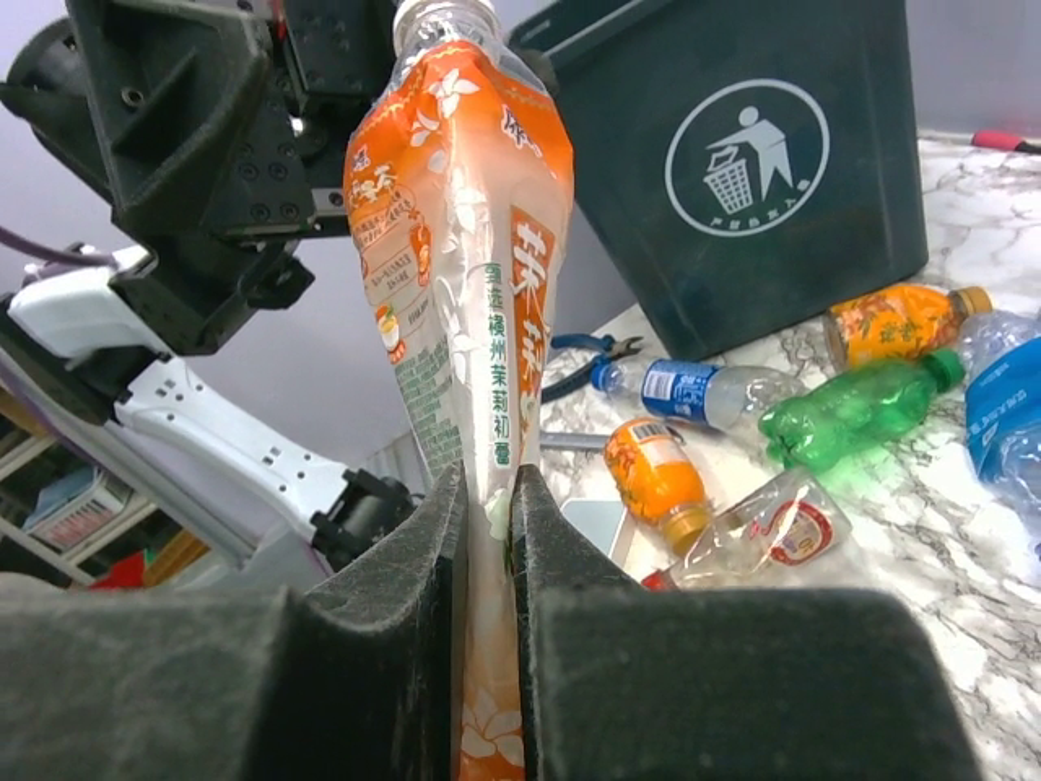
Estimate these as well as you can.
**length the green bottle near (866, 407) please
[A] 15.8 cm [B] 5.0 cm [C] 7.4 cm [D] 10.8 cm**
A

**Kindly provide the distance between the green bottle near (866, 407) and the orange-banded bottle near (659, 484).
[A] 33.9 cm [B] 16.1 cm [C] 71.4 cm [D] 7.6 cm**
B

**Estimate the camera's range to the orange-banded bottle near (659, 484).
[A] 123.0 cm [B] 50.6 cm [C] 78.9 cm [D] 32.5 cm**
B

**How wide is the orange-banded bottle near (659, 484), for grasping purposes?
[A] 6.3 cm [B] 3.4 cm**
A

